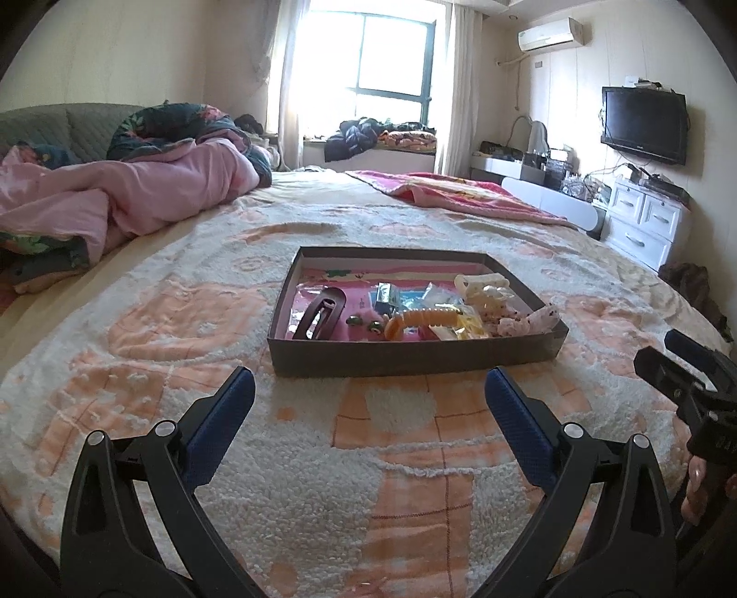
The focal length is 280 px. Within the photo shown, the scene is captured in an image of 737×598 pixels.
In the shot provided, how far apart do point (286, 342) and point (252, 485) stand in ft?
0.369

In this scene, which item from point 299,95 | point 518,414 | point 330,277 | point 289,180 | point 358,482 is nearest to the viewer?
point 518,414

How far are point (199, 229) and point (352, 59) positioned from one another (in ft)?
10.875

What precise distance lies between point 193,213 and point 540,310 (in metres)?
0.822

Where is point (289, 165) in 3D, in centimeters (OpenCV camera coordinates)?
(-72.9, -120.5, 241.5)

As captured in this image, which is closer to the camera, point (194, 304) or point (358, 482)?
point (358, 482)

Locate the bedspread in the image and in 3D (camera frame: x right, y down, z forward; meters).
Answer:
(137, 331), at (-0.272, 0.046, 0.252)

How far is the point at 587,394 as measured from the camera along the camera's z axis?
0.652 feet

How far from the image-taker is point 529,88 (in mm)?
2046

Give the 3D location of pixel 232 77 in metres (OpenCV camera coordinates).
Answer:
(-1.335, -2.147, 1.964)

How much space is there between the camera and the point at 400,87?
9.292 feet

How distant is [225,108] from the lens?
2110 mm

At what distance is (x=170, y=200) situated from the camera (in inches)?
22.57

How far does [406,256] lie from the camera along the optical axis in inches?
16.90

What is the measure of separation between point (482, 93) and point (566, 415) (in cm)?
336.7

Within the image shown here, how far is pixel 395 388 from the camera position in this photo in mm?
224

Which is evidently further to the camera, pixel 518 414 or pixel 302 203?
pixel 302 203

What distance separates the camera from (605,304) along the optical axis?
382 mm
